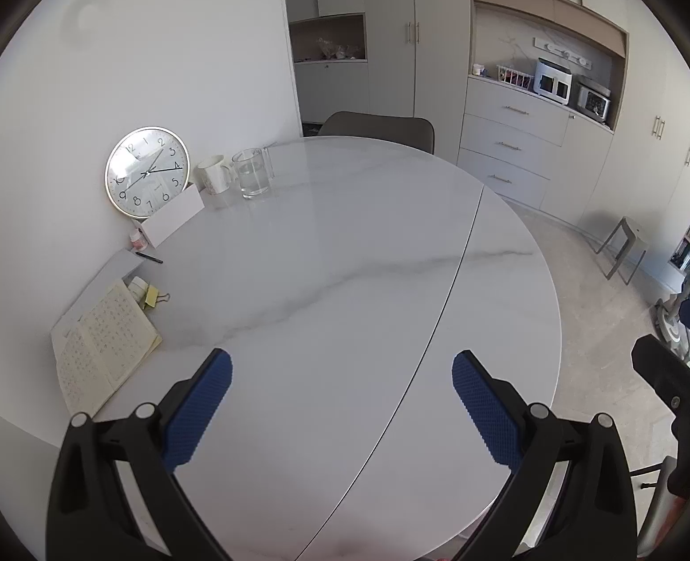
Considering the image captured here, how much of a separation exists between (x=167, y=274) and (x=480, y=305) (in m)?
0.665

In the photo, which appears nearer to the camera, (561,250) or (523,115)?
(523,115)

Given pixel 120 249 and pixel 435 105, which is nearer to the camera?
pixel 120 249

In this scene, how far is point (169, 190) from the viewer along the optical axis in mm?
629

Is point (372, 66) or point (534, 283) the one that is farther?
point (372, 66)

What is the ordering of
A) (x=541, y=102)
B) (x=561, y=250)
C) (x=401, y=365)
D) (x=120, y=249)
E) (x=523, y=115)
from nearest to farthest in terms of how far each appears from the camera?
(x=401, y=365) < (x=120, y=249) < (x=541, y=102) < (x=523, y=115) < (x=561, y=250)

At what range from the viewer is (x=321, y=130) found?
1.012 m

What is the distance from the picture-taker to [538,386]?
33.8 centimetres

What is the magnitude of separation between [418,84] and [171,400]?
2.301 metres

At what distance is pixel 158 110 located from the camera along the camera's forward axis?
520 mm

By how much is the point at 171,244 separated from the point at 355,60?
2.117m

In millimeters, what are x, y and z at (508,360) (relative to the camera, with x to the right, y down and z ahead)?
(267, 131, 375)

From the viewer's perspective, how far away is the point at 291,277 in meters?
0.515

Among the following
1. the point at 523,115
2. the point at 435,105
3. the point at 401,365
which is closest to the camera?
the point at 401,365

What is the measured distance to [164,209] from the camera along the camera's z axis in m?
0.591

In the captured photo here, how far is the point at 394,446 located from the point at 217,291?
421 millimetres

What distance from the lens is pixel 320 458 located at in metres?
0.307

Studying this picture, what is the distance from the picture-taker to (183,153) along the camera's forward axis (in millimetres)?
617

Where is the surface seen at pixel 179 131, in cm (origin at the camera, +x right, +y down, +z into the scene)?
(-49.4, -44.6, 61.9)

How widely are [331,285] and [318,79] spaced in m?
2.370

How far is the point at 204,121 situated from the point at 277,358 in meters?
0.767

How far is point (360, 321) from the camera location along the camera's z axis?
444mm

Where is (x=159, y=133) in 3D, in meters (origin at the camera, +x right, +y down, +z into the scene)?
(-0.503, -0.402, 0.536)
